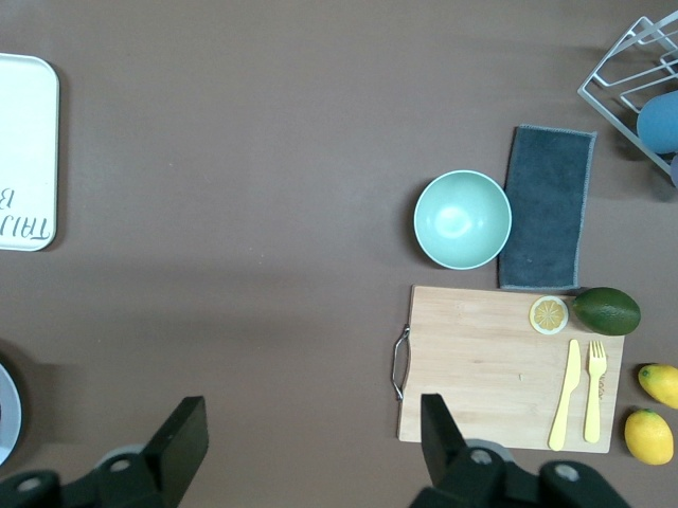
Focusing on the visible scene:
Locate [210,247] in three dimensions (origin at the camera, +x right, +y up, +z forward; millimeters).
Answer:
(-189, 12, 589)

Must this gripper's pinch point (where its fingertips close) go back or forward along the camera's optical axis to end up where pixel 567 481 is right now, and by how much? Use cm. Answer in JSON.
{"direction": "back", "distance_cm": 6.9}

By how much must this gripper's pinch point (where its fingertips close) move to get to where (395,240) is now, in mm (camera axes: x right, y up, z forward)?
(90, 81, 436)

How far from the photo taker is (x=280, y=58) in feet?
1.88

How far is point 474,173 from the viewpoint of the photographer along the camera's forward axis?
555 mm

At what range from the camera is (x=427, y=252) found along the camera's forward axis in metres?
0.55

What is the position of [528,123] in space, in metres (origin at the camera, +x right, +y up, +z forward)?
(0.273, 0.194, 0.595)

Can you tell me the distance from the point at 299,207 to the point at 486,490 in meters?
0.52

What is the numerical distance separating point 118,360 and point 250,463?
249 millimetres

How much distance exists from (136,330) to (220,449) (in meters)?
0.22

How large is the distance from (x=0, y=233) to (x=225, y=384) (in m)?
0.38

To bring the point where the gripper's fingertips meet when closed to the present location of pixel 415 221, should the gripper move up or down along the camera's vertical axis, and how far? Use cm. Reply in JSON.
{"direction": "up", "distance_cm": 10.6}

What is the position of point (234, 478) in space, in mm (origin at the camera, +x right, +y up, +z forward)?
(-162, -338, 616)

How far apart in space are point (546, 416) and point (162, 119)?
0.71 metres

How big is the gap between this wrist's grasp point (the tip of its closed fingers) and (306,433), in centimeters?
49.8

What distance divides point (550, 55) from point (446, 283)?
36.3cm

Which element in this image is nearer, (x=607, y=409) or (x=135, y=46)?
(x=135, y=46)

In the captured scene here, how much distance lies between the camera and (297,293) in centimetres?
59.9

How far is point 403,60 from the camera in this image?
0.58 m

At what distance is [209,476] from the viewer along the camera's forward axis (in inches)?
24.17

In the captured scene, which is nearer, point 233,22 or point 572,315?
point 233,22

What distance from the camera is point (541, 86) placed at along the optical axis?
59.2cm

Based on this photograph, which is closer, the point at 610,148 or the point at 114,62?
the point at 114,62

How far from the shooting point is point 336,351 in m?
0.61

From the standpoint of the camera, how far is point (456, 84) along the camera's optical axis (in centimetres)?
58.6
